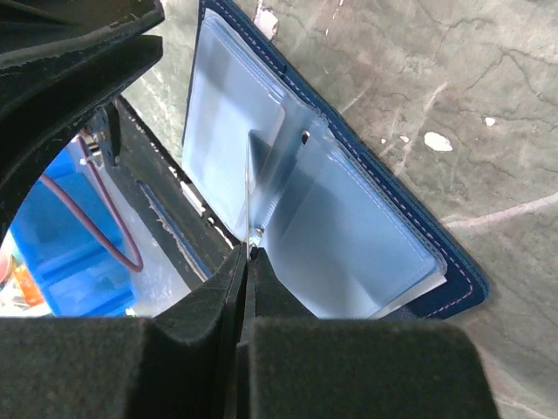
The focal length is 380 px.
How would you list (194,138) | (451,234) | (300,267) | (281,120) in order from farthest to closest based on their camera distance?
(194,138), (300,267), (281,120), (451,234)

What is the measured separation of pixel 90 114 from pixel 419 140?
0.127 metres

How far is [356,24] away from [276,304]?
86 millimetres

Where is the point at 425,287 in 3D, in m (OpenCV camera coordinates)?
(0.048, 0.026, 0.126)

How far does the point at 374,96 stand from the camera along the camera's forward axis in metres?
0.120

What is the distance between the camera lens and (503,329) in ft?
0.387

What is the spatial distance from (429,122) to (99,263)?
0.475 meters

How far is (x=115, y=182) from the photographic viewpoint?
400 mm

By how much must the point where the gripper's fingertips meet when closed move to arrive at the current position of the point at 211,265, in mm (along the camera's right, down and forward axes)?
(-40, 25, 138)

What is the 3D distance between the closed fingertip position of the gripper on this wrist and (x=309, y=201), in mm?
32

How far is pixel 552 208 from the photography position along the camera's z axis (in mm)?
94

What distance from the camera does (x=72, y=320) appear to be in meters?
0.033

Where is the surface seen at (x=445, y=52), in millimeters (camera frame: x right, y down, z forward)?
(43, -40, 99)

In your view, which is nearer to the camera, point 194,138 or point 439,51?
point 439,51

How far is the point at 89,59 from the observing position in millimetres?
135

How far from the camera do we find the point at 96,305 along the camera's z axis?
550 mm

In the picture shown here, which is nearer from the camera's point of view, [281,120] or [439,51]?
[439,51]

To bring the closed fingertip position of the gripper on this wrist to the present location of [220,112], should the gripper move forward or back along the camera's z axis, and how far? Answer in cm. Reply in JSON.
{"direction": "forward", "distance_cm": 2.4}

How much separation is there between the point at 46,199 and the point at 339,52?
490mm

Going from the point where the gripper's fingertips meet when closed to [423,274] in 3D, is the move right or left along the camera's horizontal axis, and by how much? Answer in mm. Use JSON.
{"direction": "right", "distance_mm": 58}

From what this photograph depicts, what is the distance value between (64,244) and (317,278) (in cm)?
40.0

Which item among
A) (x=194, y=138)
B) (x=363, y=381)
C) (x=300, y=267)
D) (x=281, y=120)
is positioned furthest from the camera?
(x=194, y=138)

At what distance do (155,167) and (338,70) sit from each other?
0.679ft

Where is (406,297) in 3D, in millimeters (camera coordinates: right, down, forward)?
(44, 30, 133)

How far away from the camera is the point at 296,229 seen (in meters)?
0.165

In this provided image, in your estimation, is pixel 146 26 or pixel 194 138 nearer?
pixel 146 26

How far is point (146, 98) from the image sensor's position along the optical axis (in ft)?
0.861
